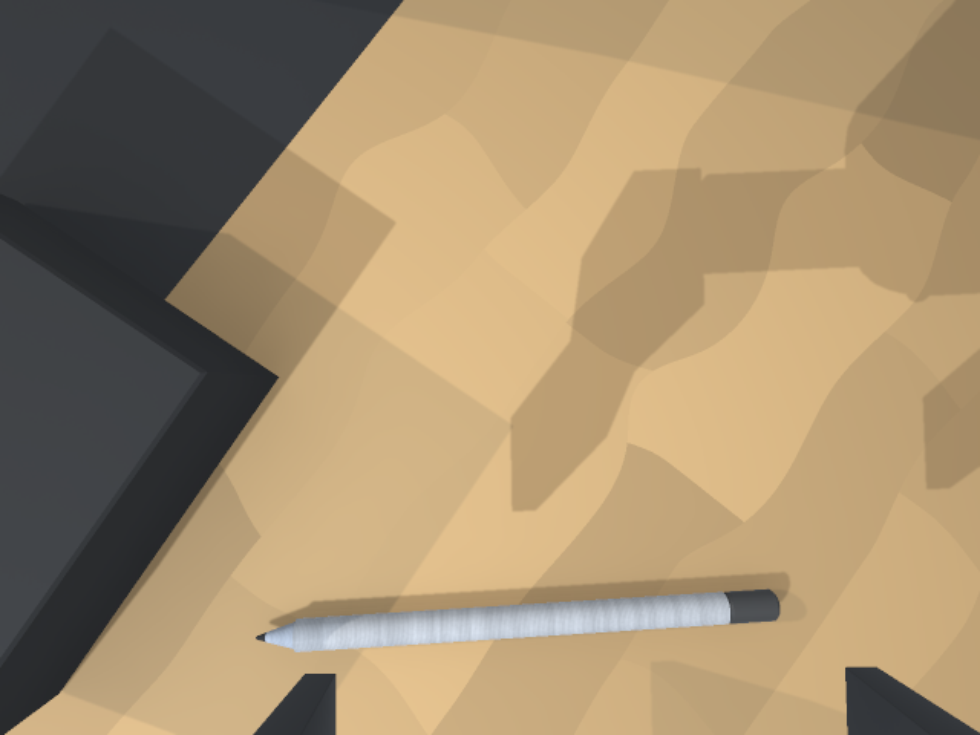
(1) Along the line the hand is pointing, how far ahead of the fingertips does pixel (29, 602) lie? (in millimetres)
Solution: Approximately 6 mm.
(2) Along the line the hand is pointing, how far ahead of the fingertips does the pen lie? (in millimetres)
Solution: Approximately 53 mm.
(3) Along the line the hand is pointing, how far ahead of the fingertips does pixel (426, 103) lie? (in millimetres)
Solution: Approximately 60 mm.
